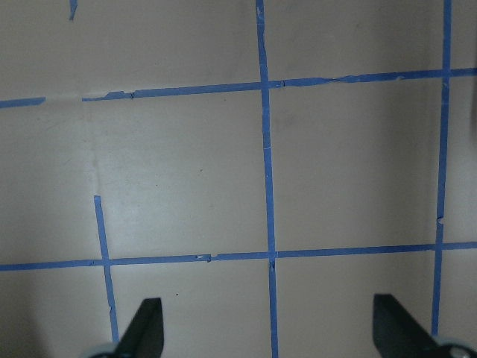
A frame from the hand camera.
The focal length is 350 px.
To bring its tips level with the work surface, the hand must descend 33 centimetres.
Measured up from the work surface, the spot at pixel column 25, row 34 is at 0 centimetres.
